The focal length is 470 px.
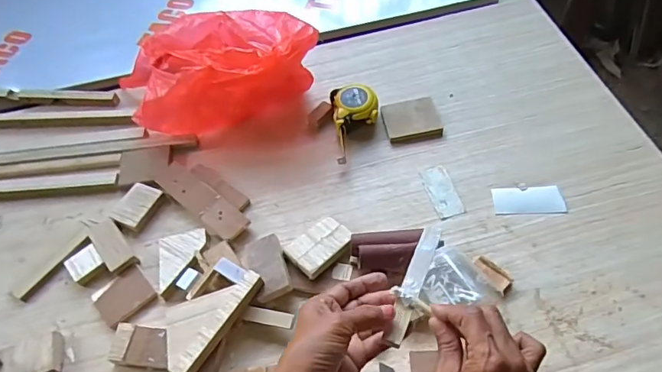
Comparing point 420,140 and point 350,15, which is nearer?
point 420,140

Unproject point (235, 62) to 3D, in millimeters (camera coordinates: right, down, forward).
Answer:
(-134, -175, 659)

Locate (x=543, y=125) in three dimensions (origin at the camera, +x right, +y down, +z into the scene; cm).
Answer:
(31.1, -8.8, 67.6)

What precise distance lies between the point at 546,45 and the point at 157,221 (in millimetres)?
660

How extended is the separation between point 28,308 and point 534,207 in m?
0.664

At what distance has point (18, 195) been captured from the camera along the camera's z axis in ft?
2.303

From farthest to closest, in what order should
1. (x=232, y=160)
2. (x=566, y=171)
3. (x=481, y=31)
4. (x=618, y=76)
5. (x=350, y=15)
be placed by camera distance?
1. (x=350, y=15)
2. (x=618, y=76)
3. (x=481, y=31)
4. (x=232, y=160)
5. (x=566, y=171)

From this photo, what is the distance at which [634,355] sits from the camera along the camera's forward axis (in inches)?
19.51

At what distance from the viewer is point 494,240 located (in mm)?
588

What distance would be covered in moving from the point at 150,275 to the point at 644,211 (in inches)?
24.96

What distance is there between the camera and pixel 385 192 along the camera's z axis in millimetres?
639

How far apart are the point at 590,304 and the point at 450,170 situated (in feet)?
0.774

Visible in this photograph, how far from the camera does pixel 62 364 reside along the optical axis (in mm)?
548

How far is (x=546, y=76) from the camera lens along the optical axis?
71.8 cm

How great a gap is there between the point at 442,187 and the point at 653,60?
1544mm

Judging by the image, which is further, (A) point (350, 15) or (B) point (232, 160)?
(A) point (350, 15)

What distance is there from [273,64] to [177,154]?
0.207 metres

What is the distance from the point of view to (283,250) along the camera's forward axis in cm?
58.7

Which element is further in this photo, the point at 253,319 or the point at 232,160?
the point at 232,160

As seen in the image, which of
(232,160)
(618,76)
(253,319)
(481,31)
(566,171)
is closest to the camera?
(253,319)

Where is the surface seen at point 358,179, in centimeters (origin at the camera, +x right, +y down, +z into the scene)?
(3.9, -1.0, 65.6)

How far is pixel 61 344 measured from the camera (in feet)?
1.824

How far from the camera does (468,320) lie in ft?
1.128
